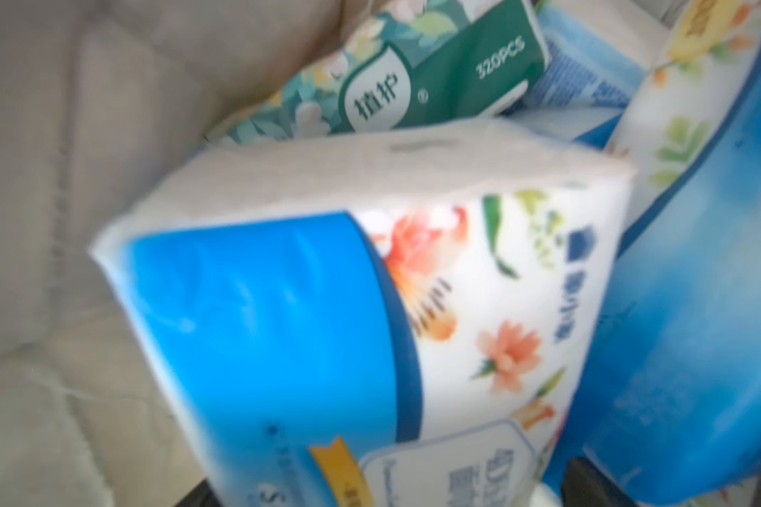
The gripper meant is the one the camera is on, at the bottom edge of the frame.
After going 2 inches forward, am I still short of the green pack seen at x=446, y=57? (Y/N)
Y
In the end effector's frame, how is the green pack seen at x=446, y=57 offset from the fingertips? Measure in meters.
right: 0.013 meters, then up: 0.096 meters, then forward: 0.079 meters
